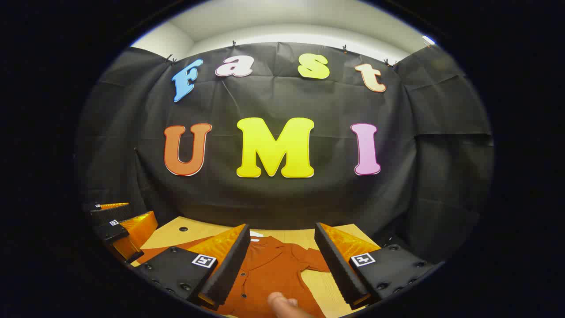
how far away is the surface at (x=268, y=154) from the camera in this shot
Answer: 60.1 cm.
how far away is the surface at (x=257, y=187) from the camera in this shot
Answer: 62.5 cm.
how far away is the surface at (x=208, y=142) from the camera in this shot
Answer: 59.1 cm.
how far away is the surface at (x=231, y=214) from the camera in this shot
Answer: 64.3 cm.
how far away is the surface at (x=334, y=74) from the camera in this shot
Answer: 55.0 cm.
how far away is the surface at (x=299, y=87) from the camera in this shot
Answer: 56.2 cm.
